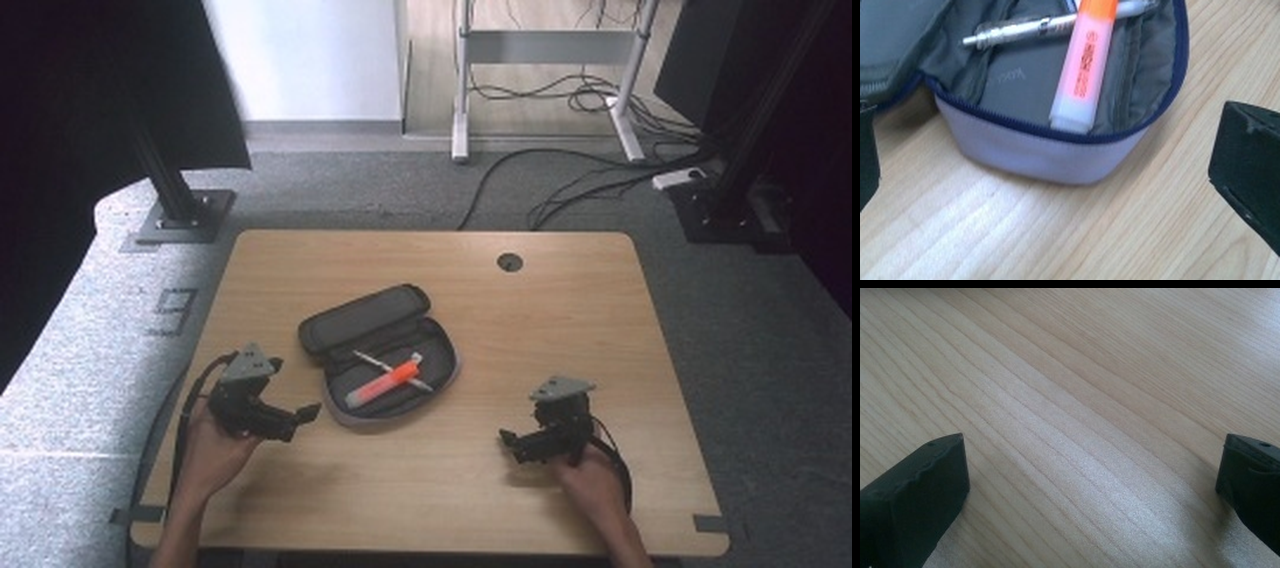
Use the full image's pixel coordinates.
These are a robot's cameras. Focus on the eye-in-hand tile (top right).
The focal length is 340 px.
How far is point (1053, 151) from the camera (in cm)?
16.8
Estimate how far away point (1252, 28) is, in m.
0.268
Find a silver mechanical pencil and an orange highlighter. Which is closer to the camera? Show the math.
Silver mechanical pencil: pixel (1051, 24), depth: about 22.9 cm
Orange highlighter: pixel (1086, 48), depth: about 20.7 cm
Compare the depths: 20.7 < 22.9
Closer: orange highlighter
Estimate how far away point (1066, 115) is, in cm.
19.3
